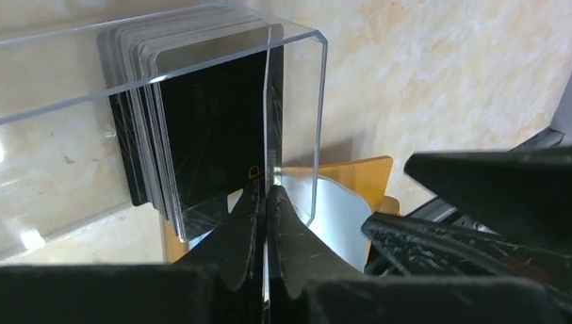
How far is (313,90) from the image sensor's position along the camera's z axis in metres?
0.245

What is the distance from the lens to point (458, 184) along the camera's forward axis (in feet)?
0.544

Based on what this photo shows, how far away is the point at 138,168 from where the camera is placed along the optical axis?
180mm

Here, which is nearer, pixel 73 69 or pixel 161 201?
pixel 73 69

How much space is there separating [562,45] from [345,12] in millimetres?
367

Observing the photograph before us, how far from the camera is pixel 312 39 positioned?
224 millimetres

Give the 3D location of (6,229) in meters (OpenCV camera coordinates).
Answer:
(-0.118, 0.029, 0.166)

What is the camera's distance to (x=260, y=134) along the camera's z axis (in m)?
0.172

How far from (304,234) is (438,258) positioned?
6.0 cm

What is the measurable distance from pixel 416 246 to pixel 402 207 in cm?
27.5

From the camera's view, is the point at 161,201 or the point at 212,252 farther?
the point at 161,201

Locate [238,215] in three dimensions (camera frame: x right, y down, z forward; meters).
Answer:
(-0.013, 0.014, 0.110)

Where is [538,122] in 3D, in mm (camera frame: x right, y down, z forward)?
(328, -51, 541)

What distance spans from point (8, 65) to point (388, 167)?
228 mm

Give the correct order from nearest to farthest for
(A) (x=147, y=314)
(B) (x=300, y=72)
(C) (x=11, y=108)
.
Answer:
(A) (x=147, y=314) < (C) (x=11, y=108) < (B) (x=300, y=72)

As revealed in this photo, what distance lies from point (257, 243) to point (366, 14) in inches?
7.53

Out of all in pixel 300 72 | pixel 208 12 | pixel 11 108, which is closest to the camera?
pixel 11 108

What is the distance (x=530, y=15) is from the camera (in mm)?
378

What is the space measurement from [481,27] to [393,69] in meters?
0.107

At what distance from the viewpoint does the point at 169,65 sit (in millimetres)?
134

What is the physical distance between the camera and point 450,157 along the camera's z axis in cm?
16.2

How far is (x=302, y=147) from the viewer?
264mm
